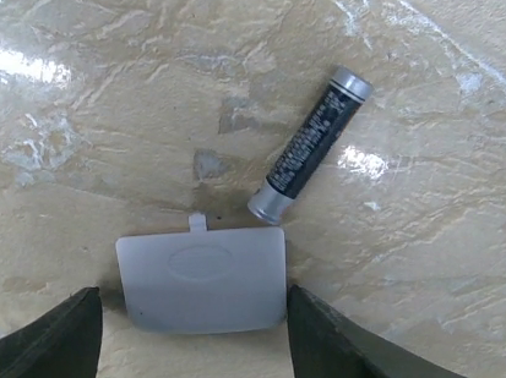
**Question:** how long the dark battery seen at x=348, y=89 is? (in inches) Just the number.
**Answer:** 1.7

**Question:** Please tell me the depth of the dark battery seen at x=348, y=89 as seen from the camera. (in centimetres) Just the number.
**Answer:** 11.4

